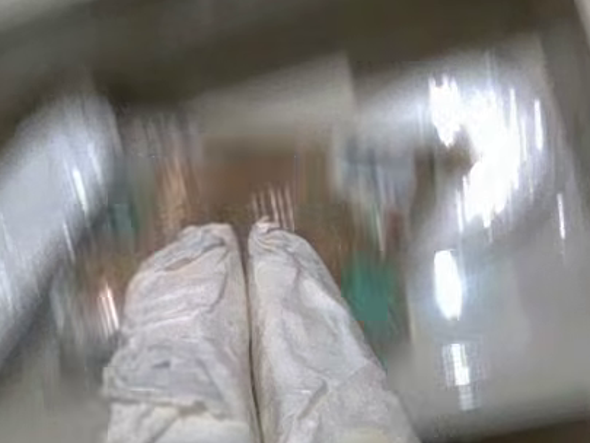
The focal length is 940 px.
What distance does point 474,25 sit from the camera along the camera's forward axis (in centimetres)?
72.3

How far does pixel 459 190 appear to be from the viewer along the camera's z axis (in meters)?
0.662

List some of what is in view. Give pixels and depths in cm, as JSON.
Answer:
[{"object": "crinkly bag", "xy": [229, 193], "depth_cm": 65.4}]

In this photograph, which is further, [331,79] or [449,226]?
[331,79]

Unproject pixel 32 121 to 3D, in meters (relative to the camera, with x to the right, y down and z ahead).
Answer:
(-0.190, -0.072, 0.663)

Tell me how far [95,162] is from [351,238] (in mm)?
196

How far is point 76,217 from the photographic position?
66.7cm

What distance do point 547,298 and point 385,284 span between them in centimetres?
13.4

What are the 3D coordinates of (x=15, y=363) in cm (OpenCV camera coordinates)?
(-21.5, 10.9, 69.0)

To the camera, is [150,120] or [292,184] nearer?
[292,184]

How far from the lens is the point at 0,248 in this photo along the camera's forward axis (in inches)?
27.04

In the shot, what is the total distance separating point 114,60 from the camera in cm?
61.0

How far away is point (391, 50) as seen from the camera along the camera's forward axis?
0.726 m

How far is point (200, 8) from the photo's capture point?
576mm

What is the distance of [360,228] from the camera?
2.013ft

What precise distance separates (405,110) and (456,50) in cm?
6.0

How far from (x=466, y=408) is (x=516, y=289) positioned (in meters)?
0.228
